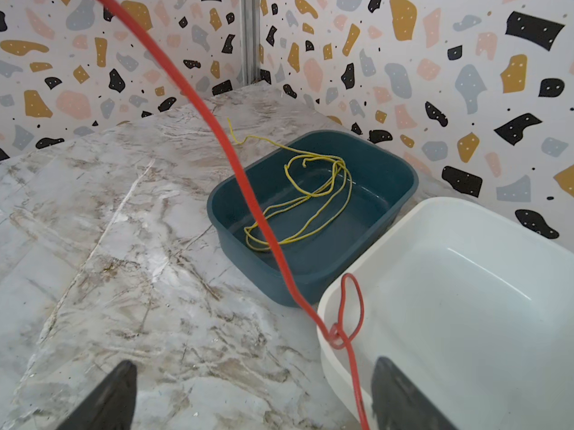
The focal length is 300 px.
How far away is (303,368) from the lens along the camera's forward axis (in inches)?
11.22

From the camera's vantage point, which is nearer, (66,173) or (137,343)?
(137,343)

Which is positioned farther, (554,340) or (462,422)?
(554,340)

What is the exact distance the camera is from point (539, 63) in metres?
0.37

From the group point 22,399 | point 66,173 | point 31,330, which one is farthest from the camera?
point 66,173

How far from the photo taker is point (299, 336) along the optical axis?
30.5 centimetres

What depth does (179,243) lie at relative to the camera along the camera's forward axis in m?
0.37

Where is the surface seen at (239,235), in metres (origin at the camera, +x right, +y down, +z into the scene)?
(-0.062, 0.024, 0.379)

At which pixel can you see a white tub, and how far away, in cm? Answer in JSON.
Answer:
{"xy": [452, 204], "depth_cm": 35.8}

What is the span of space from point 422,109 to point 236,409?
458mm

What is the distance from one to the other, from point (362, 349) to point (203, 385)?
5.80 inches

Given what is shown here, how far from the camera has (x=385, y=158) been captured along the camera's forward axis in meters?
0.42

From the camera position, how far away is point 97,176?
0.45m

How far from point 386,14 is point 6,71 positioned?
2.081 feet

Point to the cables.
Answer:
(194, 98)

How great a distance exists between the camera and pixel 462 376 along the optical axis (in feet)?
0.96

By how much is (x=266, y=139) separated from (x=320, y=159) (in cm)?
12.6

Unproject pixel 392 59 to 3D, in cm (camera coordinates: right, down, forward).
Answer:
(16.3, -23.1, 49.4)

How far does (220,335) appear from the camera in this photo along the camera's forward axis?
29.8 cm
